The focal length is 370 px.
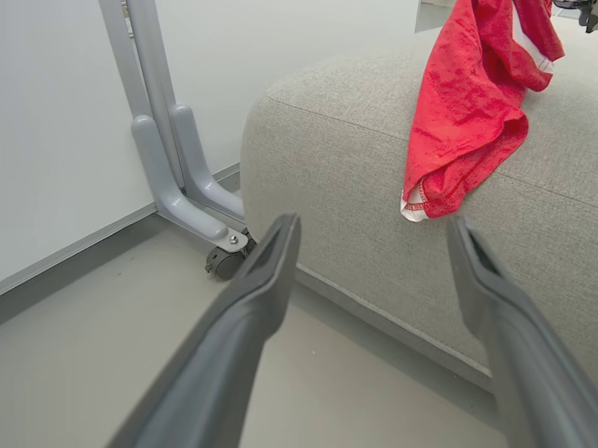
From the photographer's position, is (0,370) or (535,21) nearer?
(535,21)

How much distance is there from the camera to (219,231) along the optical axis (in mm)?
692

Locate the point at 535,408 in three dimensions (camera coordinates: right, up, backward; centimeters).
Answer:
(4.4, -3.5, -6.0)

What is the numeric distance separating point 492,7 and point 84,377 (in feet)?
2.217

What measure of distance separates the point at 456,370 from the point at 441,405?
82mm

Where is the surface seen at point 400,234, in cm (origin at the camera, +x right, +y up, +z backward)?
(10.9, -1.1, -38.2)

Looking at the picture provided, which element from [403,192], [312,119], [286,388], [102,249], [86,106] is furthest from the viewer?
[102,249]

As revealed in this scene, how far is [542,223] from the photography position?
291mm

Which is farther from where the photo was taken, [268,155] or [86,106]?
[86,106]

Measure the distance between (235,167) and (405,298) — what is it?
1.891 ft

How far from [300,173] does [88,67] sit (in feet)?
1.247

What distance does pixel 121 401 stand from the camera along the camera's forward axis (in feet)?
1.707

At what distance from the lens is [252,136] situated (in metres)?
0.511

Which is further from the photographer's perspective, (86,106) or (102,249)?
(102,249)

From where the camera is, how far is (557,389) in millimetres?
60

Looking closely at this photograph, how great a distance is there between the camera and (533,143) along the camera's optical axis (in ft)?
1.040

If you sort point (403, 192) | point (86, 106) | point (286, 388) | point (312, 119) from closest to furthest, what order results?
point (403, 192)
point (312, 119)
point (286, 388)
point (86, 106)

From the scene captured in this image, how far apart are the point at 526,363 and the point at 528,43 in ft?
1.379

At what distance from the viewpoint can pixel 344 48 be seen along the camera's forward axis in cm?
101.1

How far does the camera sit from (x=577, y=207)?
0.278 meters

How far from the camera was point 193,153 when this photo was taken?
0.762m

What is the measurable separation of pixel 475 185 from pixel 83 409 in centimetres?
56.2

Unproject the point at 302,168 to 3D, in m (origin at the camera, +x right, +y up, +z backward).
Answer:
(0.005, 0.067, -0.450)
